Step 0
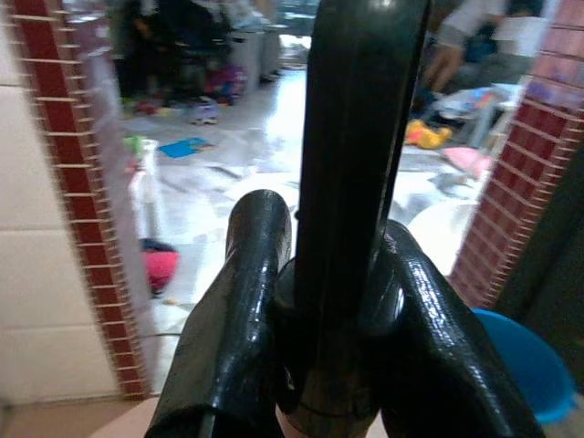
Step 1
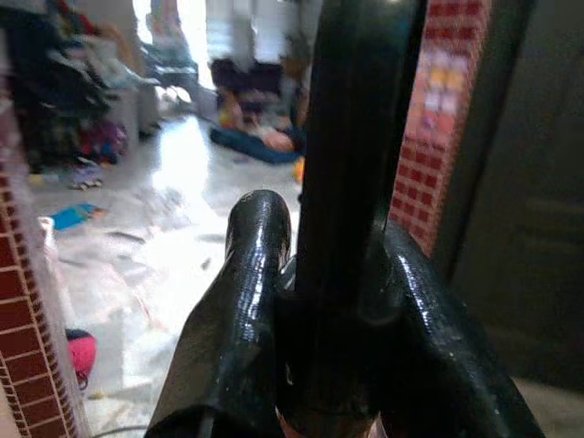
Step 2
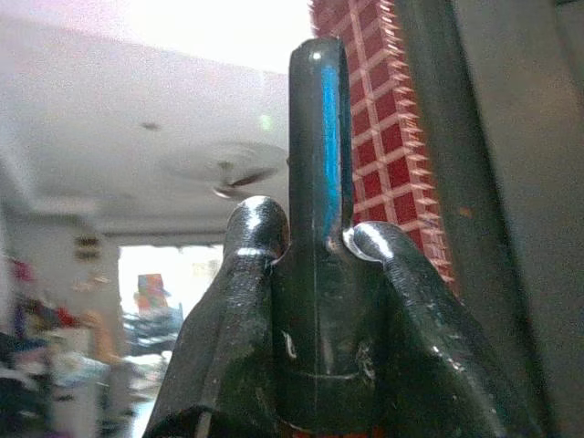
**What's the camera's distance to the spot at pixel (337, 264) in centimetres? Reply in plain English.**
From the viewpoint of this photo, the spot at pixel (337, 264) is 6.6 cm away.

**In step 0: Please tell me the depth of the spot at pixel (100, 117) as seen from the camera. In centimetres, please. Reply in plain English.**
Seen from the camera, the spot at pixel (100, 117) lies at a depth of 55.0 cm.

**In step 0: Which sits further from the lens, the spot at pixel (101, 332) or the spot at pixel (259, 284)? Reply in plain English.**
Depth comparison of the spot at pixel (259, 284) and the spot at pixel (101, 332): the farther is the spot at pixel (101, 332).

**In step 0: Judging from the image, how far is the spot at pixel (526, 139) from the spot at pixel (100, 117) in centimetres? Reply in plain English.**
The Euclidean distance from the spot at pixel (526, 139) to the spot at pixel (100, 117) measures 83.9 cm.

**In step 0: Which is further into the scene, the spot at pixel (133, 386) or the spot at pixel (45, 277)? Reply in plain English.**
Checking the spot at pixel (133, 386) against the spot at pixel (45, 277), the farther from the camera turns out to be the spot at pixel (133, 386).

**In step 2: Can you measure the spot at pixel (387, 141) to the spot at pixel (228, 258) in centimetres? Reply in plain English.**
Between the spot at pixel (387, 141) and the spot at pixel (228, 258), the distance is 51.1 cm.

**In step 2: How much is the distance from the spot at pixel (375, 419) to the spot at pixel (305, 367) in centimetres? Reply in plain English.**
A straight line from the spot at pixel (375, 419) to the spot at pixel (305, 367) would be 1.5 cm long.

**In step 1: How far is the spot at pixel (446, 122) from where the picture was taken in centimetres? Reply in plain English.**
The depth of the spot at pixel (446, 122) is 88.7 cm.

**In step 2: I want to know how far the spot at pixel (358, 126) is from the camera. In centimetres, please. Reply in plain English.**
Along the camera's viewing axis, the spot at pixel (358, 126) is 58.6 cm out.

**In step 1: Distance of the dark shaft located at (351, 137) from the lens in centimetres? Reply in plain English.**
The camera sees the dark shaft located at (351, 137) at a depth of 5.6 cm.

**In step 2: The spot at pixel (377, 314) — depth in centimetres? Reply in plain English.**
In camera coordinates, the spot at pixel (377, 314) has a depth of 6.6 cm.

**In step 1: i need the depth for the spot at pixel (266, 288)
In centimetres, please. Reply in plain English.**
The camera is separated from the spot at pixel (266, 288) by 6.3 cm.

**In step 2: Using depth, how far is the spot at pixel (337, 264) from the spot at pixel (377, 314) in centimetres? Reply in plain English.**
A string stretched from the spot at pixel (337, 264) to the spot at pixel (377, 314) would measure 1.1 cm.

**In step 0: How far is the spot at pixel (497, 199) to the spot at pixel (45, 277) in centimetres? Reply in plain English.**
The spot at pixel (497, 199) and the spot at pixel (45, 277) sit about 97.8 cm from each other.

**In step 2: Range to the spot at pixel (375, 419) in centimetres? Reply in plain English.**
From the lens, the spot at pixel (375, 419) is about 6.5 cm away.

